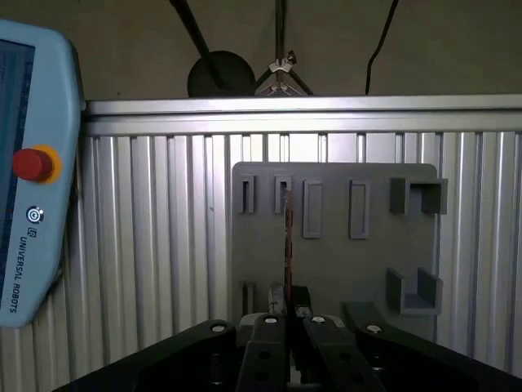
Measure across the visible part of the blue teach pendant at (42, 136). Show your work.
Real span ≈ 26.2 cm
Opposite edges: (42, 28), (42, 301)
Apparent span = 301 - 28 = 273 px
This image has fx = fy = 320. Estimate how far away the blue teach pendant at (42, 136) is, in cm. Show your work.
Depth = focal length * real span / apparent span = 320 * 26.2 / 273 = 30.7 cm
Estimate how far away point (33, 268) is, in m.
0.313
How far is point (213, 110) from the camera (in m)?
0.333
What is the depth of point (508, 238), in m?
0.331
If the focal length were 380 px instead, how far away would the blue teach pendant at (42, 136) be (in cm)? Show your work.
Depth = focal length * real span / apparent span = 380 * 26.2 / 273 = 36.5 cm
